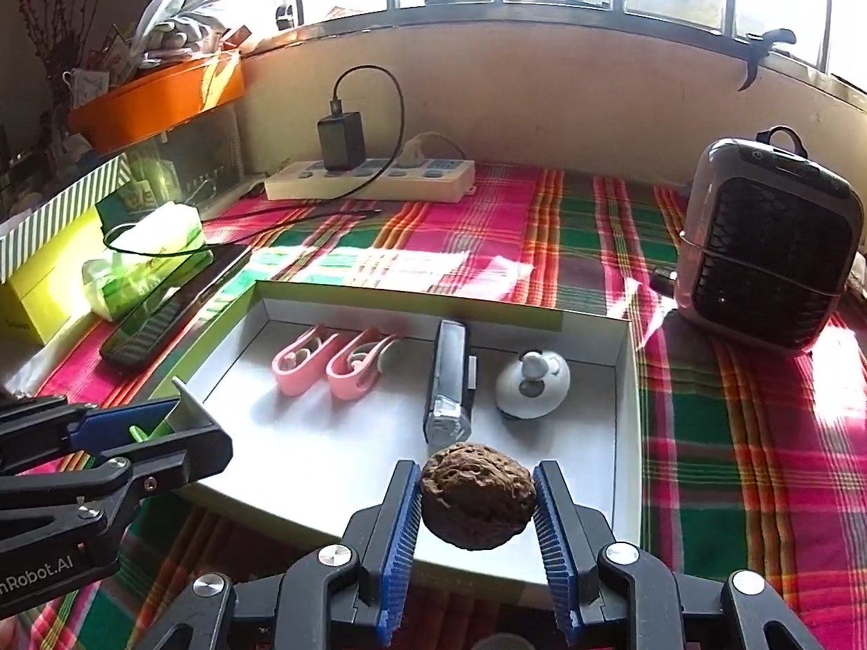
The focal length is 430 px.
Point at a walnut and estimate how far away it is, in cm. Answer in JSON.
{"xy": [477, 494], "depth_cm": 10.1}
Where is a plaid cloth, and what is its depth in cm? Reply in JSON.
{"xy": [801, 471], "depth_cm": 18.2}
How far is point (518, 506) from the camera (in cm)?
10.3
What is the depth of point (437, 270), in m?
0.32
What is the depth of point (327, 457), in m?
0.20
